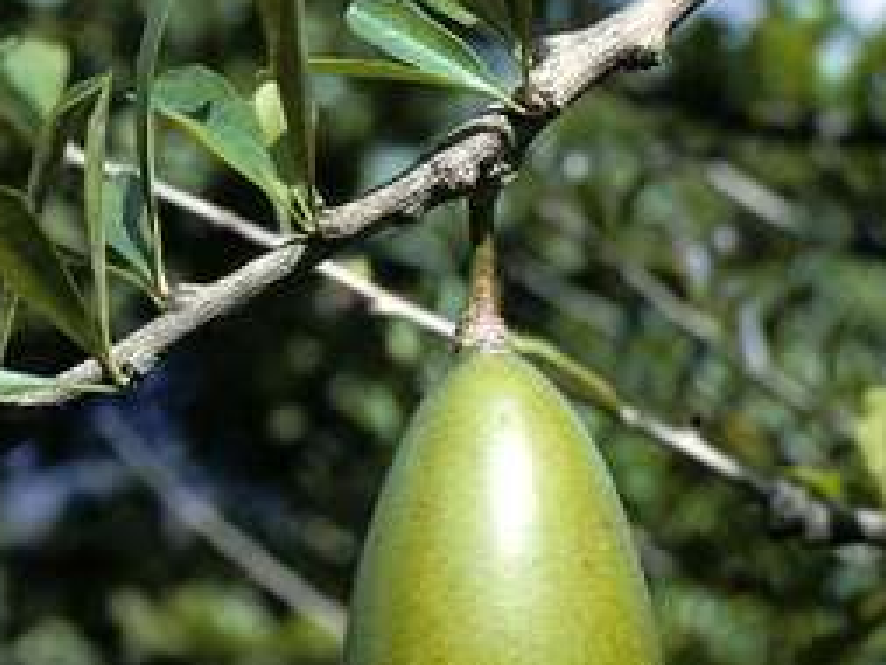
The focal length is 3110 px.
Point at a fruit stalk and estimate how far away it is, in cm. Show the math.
Pixel: (481, 285)
Edges: (481, 351), (485, 197)
Apparent size = √((485 − 481)² + (351 − 197)²) = 154 px
True size ≈ 2.5 cm
Depth = focal length × true size ÷ apparent size = 3110 × 2.5 ÷ 154 = 50.5 cm
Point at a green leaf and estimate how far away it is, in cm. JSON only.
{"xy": [152, 50], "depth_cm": 45.7}
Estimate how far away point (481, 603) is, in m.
0.460
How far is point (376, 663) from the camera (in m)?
0.465
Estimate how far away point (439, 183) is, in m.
0.471
